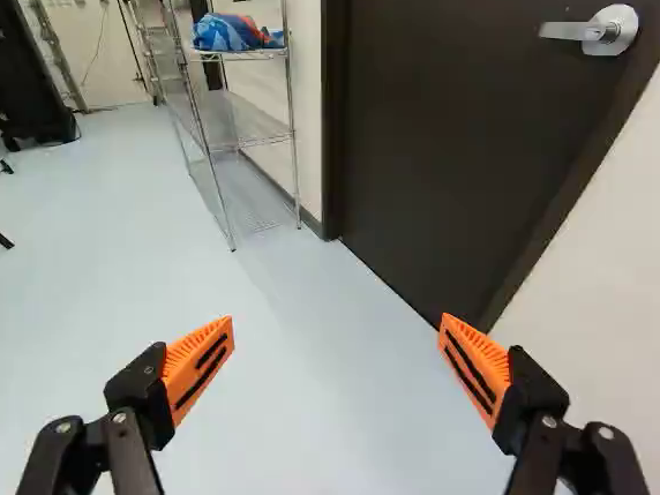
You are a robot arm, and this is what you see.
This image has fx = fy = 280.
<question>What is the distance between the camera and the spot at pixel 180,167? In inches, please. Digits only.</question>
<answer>96</answer>
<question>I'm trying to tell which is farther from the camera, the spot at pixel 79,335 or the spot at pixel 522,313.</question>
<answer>spot at pixel 79,335</answer>
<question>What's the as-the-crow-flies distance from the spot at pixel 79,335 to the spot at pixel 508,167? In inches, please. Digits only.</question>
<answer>65</answer>
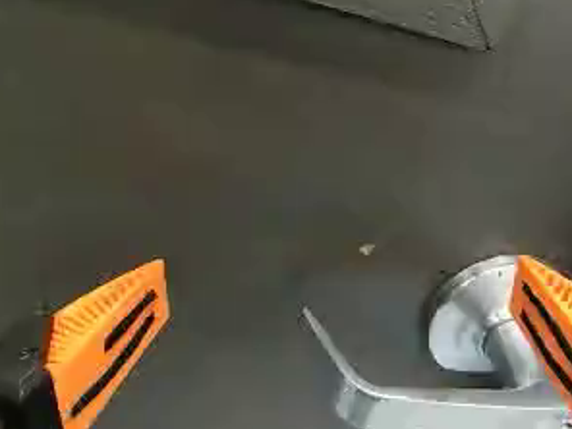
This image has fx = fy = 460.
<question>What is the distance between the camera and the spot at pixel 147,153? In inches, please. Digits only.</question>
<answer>8</answer>
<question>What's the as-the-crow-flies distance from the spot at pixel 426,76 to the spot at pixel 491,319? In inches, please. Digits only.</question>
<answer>5</answer>
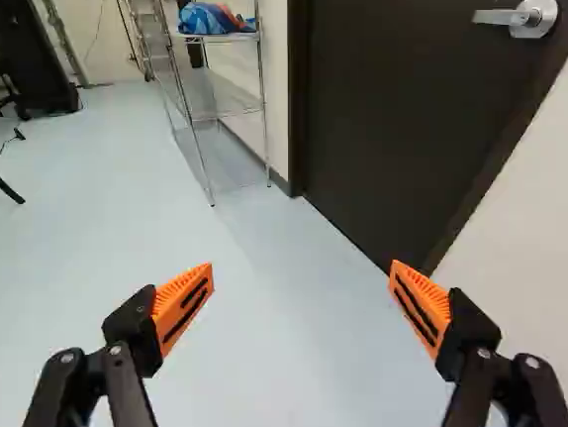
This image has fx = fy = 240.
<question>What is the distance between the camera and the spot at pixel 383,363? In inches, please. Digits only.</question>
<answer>33</answer>
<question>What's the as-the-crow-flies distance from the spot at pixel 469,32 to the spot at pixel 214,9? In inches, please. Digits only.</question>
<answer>38</answer>
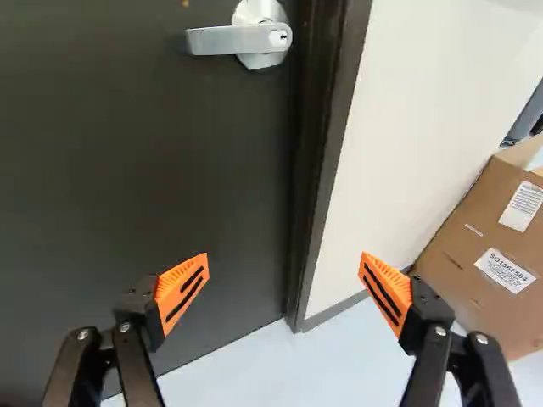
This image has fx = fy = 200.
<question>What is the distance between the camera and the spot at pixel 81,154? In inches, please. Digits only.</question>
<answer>11</answer>
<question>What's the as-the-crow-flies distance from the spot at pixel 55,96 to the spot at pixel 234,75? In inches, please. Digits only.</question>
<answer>9</answer>
